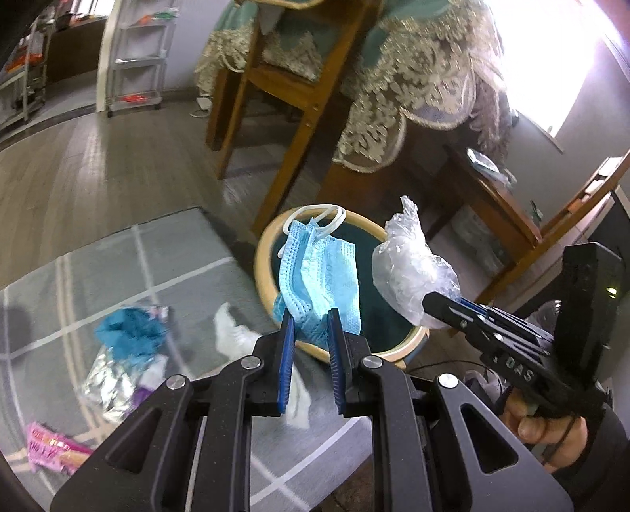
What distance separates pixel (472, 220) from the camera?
113.1 centimetres
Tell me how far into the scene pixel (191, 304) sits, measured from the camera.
24.5 centimetres
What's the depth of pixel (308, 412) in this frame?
21.4 centimetres
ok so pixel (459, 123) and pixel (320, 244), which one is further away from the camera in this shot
pixel (459, 123)
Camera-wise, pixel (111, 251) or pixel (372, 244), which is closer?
pixel (111, 251)
